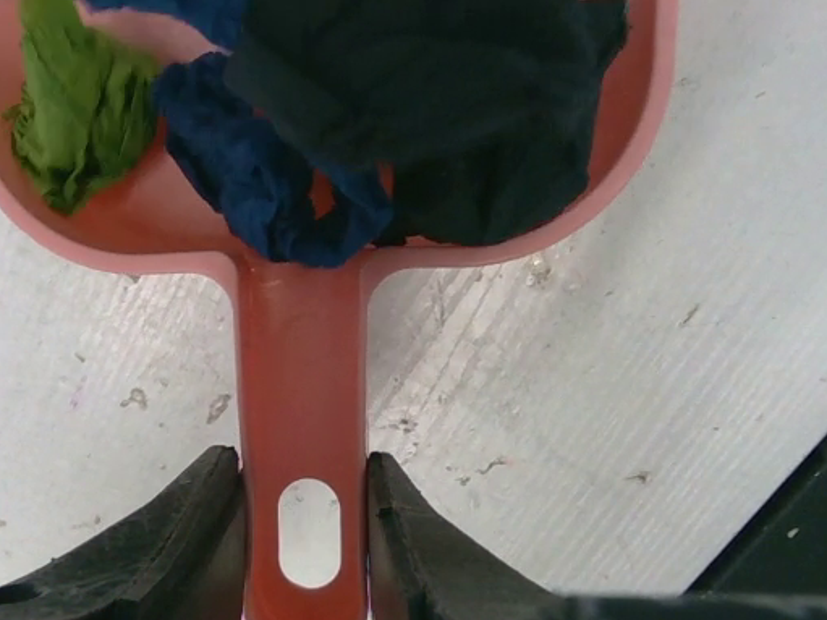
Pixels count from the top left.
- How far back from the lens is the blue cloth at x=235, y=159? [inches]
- Around 5.4in.
